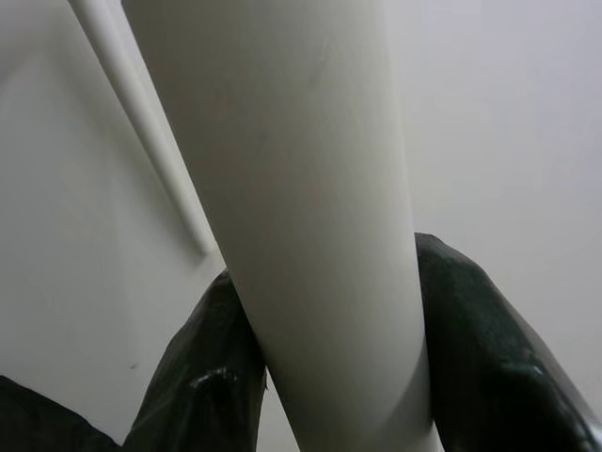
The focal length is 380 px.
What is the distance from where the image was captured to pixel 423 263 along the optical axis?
0.235 ft

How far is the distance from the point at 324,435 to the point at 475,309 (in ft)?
0.12

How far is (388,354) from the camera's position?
0.06 metres

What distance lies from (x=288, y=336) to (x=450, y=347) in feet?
0.09

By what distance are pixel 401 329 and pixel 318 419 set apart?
0.02 meters

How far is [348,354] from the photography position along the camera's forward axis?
62mm

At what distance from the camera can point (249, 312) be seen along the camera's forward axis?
0.07 metres

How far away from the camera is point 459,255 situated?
7.1 cm

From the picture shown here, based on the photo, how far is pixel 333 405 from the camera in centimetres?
6.7

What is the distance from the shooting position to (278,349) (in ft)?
0.22

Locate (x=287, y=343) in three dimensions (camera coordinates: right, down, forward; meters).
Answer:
(-0.002, 0.021, 0.064)

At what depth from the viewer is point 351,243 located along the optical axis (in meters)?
0.06

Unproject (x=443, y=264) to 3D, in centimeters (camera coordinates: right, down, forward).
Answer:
(2.7, 0.8, 6.9)

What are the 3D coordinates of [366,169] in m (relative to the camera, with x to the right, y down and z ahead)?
(0.010, -0.008, 0.056)

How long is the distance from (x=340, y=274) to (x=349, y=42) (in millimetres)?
33

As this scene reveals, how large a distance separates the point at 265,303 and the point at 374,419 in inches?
1.14

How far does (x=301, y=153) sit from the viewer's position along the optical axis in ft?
0.18

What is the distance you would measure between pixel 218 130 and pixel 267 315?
0.102ft
